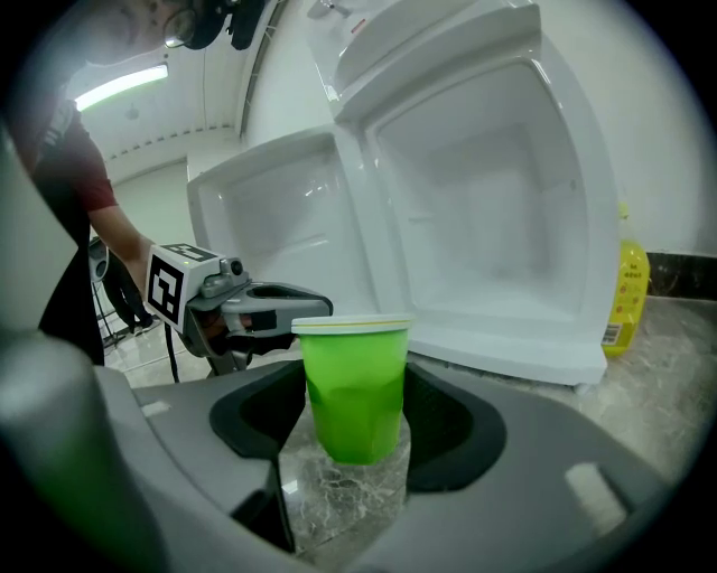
**Say the depth of the cup at pixel (x=352, y=379). Tell me briefly.**
Around 6.9 cm.

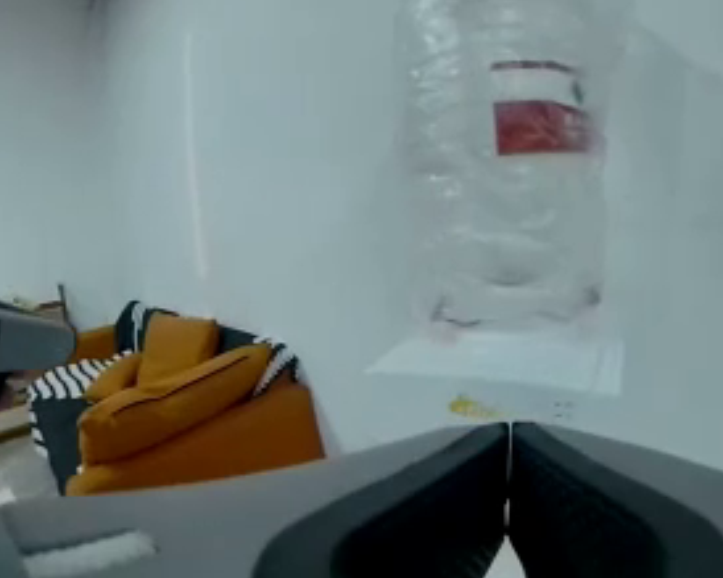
**Say the depth of the point at (x=175, y=59). Tell me briefly.**
Around 159.2 cm.

